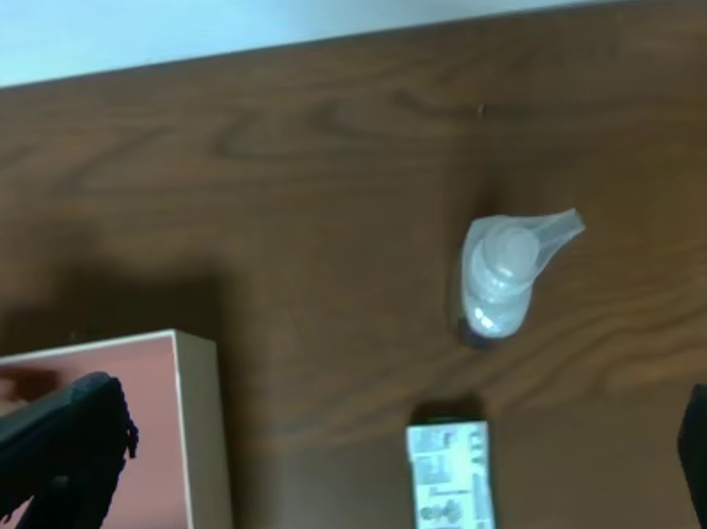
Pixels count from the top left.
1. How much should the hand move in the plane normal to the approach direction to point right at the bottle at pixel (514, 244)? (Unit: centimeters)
right by 6.3, down by 7.3
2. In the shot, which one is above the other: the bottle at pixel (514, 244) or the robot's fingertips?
the bottle at pixel (514, 244)
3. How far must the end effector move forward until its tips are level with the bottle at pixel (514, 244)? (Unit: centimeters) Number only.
20.7
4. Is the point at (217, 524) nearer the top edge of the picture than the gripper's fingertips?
no
